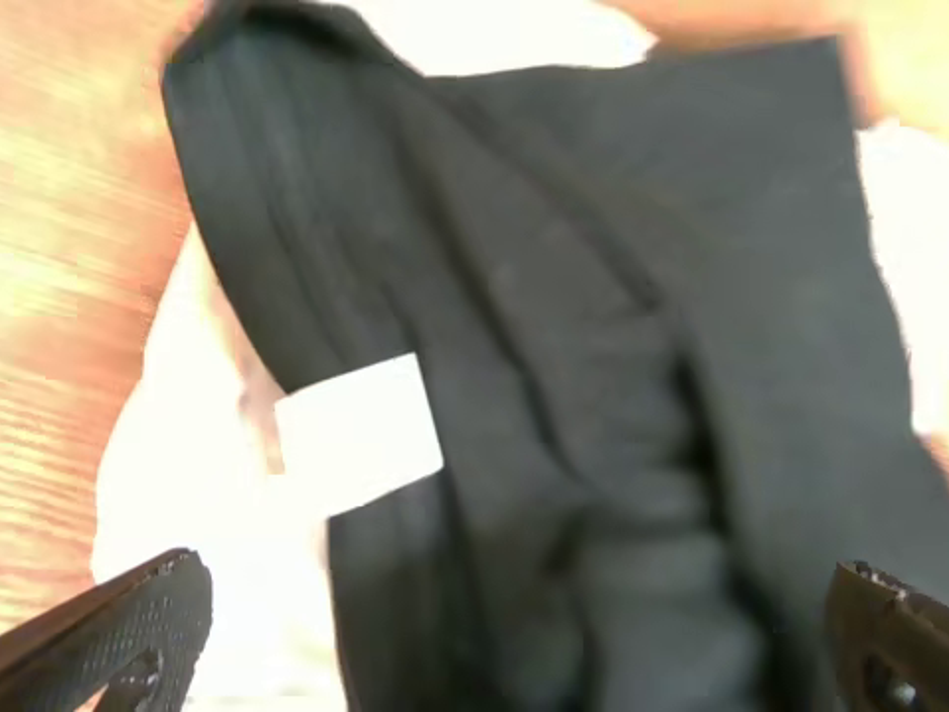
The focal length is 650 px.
The small white tag has a width of 3.2 cm.
The range from the camera to the small white tag is 13.9 cm.
The black garment located at <580, 230> lies at a distance from the small white tag located at <358, 444> of about 7.1 cm.
